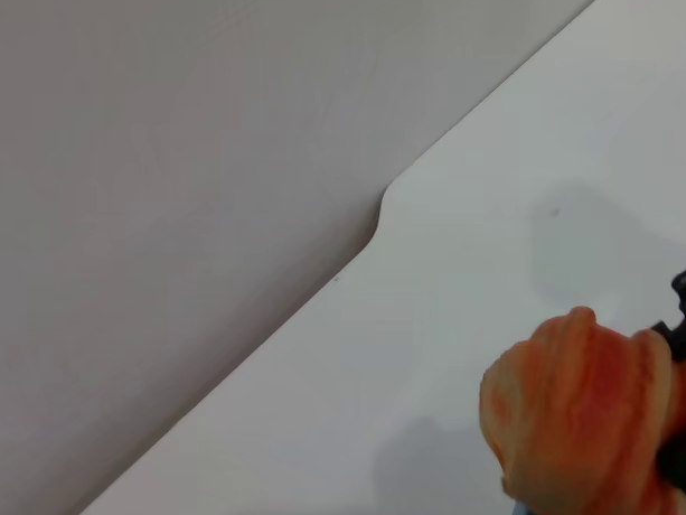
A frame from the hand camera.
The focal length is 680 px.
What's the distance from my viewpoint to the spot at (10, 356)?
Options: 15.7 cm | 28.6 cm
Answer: 28.6 cm
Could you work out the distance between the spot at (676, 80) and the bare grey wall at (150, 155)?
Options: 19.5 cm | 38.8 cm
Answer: 38.8 cm
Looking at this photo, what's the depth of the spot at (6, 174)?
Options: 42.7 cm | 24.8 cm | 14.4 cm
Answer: 24.8 cm
